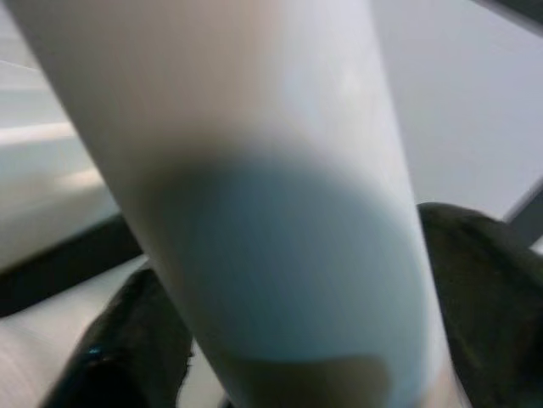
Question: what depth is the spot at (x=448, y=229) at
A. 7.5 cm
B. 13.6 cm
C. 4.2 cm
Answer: A. 7.5 cm

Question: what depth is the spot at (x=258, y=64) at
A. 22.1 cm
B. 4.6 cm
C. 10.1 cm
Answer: B. 4.6 cm

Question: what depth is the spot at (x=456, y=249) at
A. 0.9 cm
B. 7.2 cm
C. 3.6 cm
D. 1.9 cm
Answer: B. 7.2 cm

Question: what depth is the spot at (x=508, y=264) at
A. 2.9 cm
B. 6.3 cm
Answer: B. 6.3 cm

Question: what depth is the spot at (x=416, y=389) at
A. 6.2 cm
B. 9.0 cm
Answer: A. 6.2 cm

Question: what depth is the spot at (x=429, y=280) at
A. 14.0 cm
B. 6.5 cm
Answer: B. 6.5 cm

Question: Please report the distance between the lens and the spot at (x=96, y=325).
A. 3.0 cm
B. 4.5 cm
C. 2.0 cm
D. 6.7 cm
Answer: D. 6.7 cm

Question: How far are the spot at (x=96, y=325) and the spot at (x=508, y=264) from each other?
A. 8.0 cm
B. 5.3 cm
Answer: A. 8.0 cm

